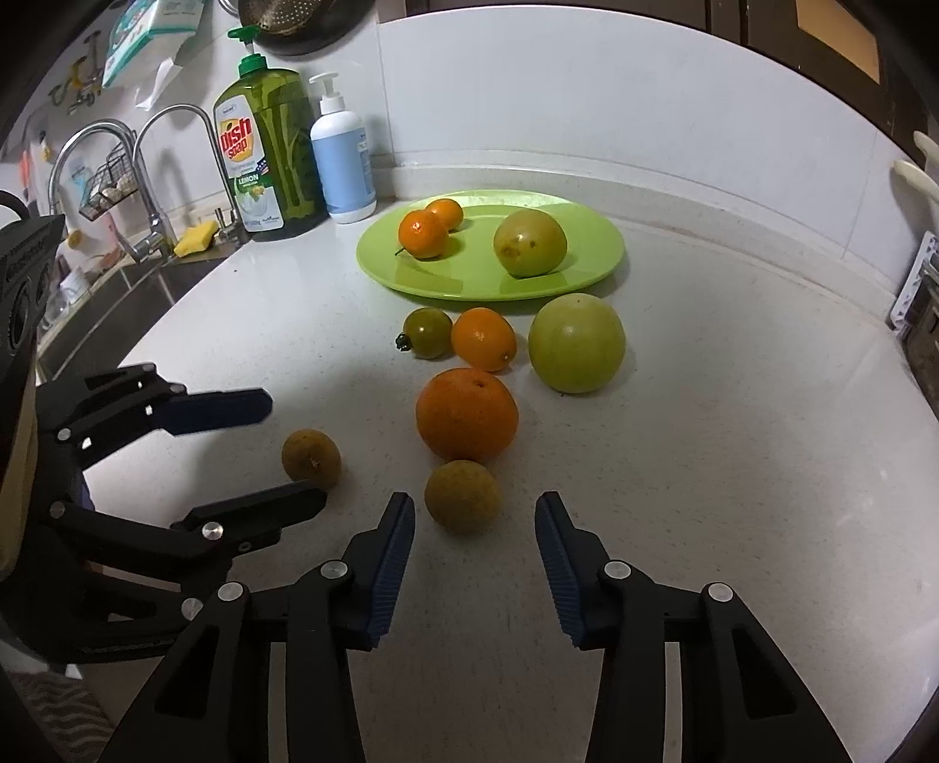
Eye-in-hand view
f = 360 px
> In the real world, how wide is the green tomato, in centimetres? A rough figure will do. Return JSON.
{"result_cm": 3}
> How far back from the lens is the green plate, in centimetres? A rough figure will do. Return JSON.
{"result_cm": 22}
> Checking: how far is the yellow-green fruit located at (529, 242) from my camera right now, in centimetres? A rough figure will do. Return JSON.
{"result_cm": 21}
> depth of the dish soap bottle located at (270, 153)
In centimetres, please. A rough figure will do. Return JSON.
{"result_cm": 27}
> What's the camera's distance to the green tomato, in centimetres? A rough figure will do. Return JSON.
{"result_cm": 19}
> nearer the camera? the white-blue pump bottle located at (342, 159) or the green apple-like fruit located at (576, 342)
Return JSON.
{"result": "green apple-like fruit"}
